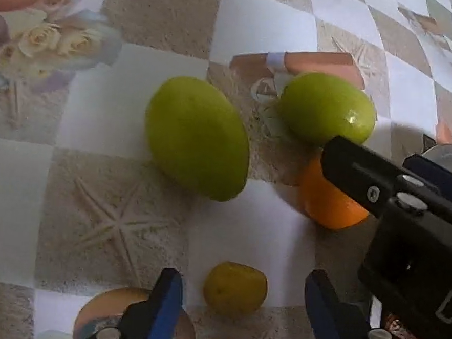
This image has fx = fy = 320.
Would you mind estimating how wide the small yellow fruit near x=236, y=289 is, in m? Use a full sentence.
The breadth of the small yellow fruit near x=236, y=289 is about 0.03 m.

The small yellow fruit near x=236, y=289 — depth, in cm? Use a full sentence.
The small yellow fruit near x=236, y=289 sits 12 cm from the camera.

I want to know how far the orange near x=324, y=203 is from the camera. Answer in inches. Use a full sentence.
The range from the camera to the orange near x=324, y=203 is 6 in.

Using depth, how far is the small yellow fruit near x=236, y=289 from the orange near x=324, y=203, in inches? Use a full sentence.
In the real scene, the small yellow fruit near x=236, y=289 and the orange near x=324, y=203 are separated by 2 in, point to point.

